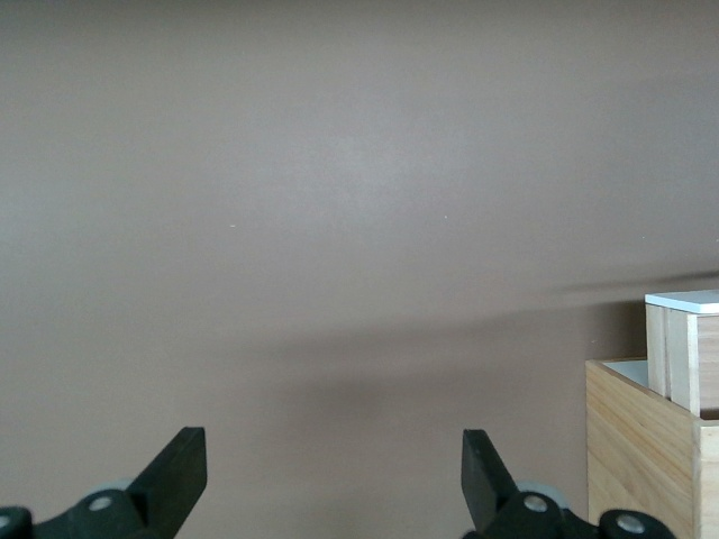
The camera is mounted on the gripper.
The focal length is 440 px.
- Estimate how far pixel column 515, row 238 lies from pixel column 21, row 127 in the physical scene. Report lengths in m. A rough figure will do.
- It's about 0.66m.
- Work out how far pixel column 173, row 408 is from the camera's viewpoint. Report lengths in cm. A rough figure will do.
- Roughly 60cm.
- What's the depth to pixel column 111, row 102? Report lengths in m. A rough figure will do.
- Looks like 0.56m.
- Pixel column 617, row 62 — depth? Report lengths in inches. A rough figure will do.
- Depth: 21in.
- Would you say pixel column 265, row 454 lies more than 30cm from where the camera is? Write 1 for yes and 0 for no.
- 1
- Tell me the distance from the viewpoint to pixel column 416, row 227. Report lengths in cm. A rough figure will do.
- Its depth is about 56cm.
